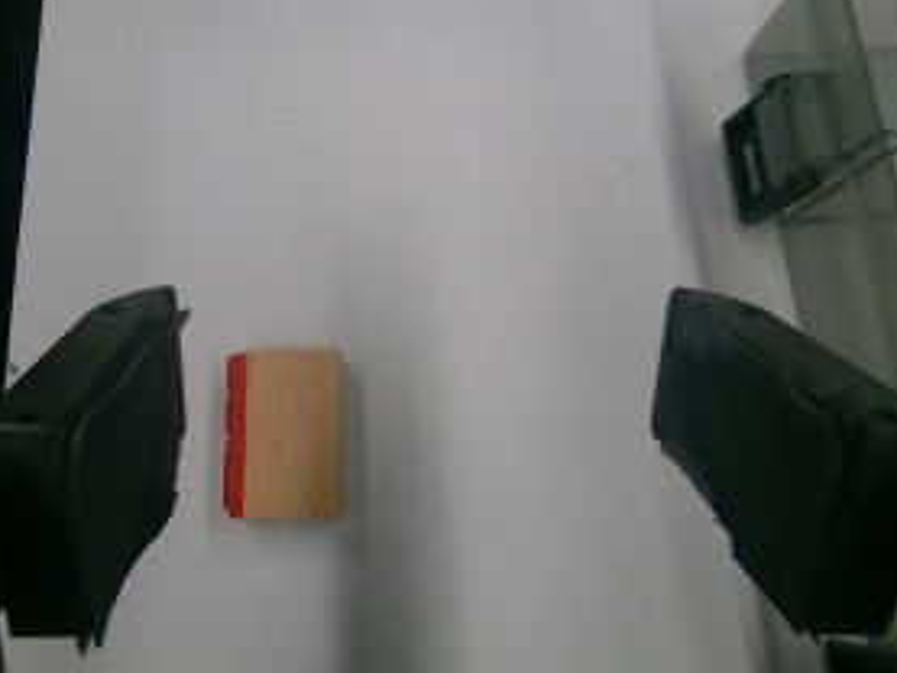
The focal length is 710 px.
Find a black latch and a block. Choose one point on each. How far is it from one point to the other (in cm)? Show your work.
Black latch: at (772, 143), depth ≈ 15.3 cm
Block: at (286, 431), depth ≈ 14.8 cm
Difference across the image ≈ 12.2 cm
Depth difference = 15.3 - 14.8 = 0.5 cm
Straight-line distance = sqrt(difference across the image^2 + depth difference^2) = sqrt(12.2^2 + 0.5^2) = 12.2 cm
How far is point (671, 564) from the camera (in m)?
0.153
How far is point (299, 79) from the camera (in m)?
0.188
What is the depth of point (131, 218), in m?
0.179
